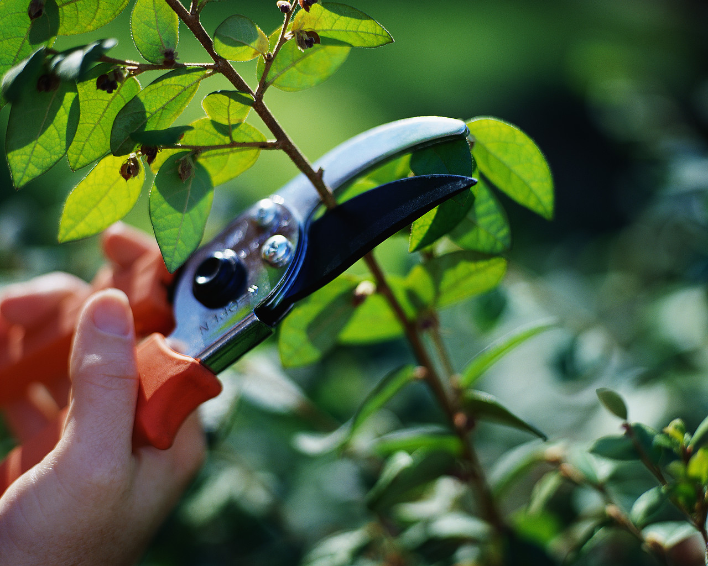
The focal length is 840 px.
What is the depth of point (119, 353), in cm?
21.9
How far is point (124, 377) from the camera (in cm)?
21.7
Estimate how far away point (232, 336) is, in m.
0.216
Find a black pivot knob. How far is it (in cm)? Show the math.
Location: (219, 279)
Endpoints: (202, 304), (235, 255)
Apparent size = sqrt((235 - 202)**2 + (304 - 255)**2) = 59 px
True size ~ 1.6 cm
Depth = focal length * true size / apparent size = 840 * 1.6 / 59 = 22.8 cm
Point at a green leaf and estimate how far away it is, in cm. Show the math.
Location: (181, 208)
Endpoints: (172, 272), (185, 153)
Apparent size = sqrt((185 - 172)**2 + (272 - 153)**2) = 120 px
True size ~ 2.8 cm
Depth = focal length * true size / apparent size = 840 * 2.8 / 120 = 19.6 cm
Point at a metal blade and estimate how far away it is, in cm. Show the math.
Location: (360, 232)
Endpoints: (256, 310), (469, 177)
Apparent size = sqrt((469 - 256)**2 + (310 - 177)**2) = 251 px
True size ~ 6.2 cm
Depth = focal length * true size / apparent size = 840 * 6.2 / 251 = 20.7 cm
